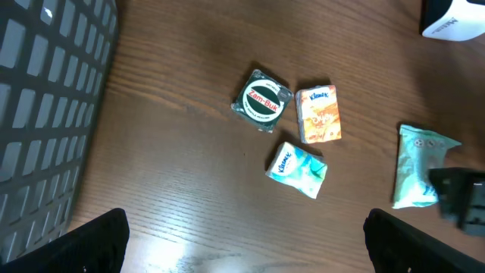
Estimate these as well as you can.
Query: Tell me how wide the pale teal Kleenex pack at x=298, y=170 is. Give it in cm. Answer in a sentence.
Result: The pale teal Kleenex pack at x=298, y=170 measures 5 cm across.
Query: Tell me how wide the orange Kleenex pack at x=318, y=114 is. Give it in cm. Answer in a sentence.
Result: The orange Kleenex pack at x=318, y=114 measures 6 cm across.
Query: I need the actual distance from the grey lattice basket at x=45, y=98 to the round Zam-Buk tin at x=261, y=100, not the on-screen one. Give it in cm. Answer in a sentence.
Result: Taking depth into account, the grey lattice basket at x=45, y=98 and the round Zam-Buk tin at x=261, y=100 are 22 cm apart.
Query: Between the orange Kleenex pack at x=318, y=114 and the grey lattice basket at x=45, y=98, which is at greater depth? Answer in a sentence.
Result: Of the orange Kleenex pack at x=318, y=114 and the grey lattice basket at x=45, y=98, the more distant from the viewpoint is the orange Kleenex pack.
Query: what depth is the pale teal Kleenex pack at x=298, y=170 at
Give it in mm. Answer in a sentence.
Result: The pale teal Kleenex pack at x=298, y=170 sits 322 mm from the camera.
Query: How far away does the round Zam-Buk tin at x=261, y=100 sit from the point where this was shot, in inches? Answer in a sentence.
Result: Seen from the camera, the round Zam-Buk tin at x=261, y=100 lies at a depth of 13 in.
